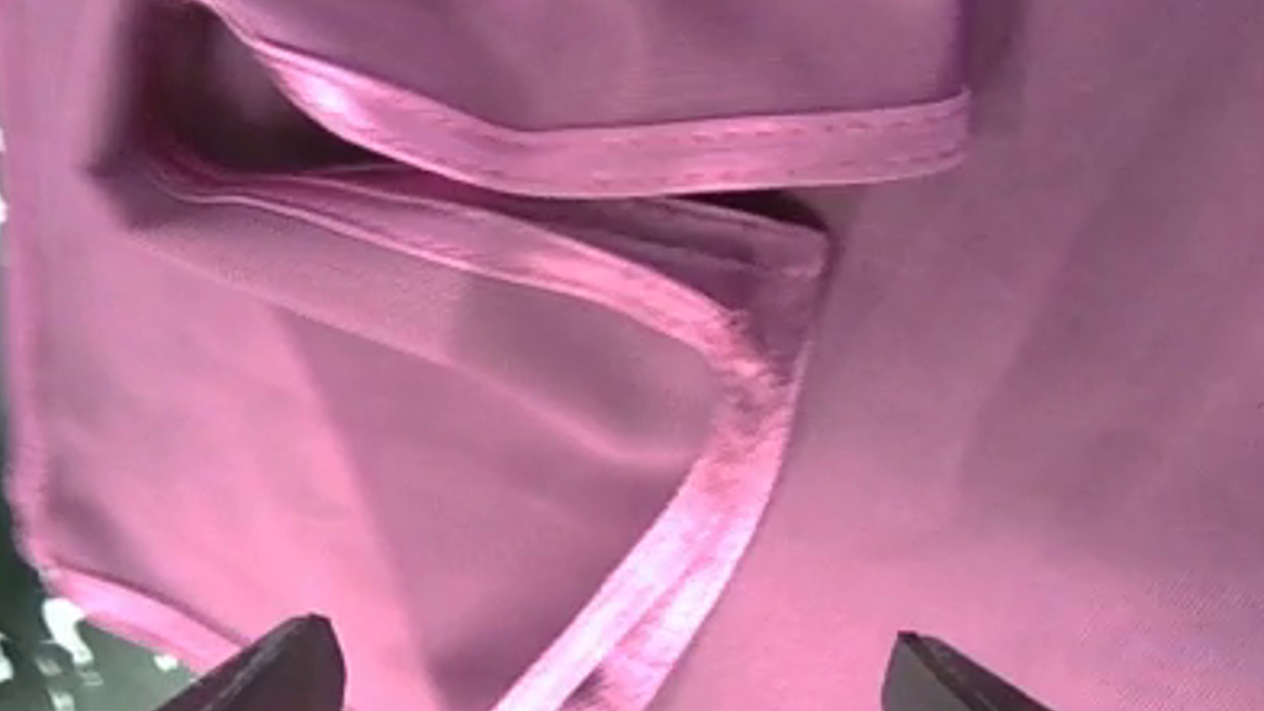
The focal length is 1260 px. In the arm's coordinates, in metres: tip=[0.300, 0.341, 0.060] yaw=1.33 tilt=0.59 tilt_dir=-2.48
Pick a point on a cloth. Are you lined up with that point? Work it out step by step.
Cloth: pixel (532, 287)
Going straight down, the gripper lands at: (748, 487)
Offset right in the picture ≈ -0.026 m
Offset up in the picture ≈ 0.031 m
Picture right, in the arm's axes = (cos(yaw), sin(yaw)) = (cos(1.33), sin(1.33)) = (0.238, 0.971)
Picture up, in the arm's axes = (-sin(yaw), cos(yaw)) = (-0.971, 0.238)
Move = offset right × picture right + offset up × picture up = -0.026 × (0.238, 0.971) + 0.031 × (-0.971, 0.238) = (-0.036, -0.018) m
Target = tip + move = (0.300, 0.341) + (-0.036, -0.018) = (0.264, 0.323) m
Length of the move = √((-0.036)² + (-0.018)²) = 0.040 m
Lined up (within 0.02 m)? 0.040 ≥ 0.02, so no
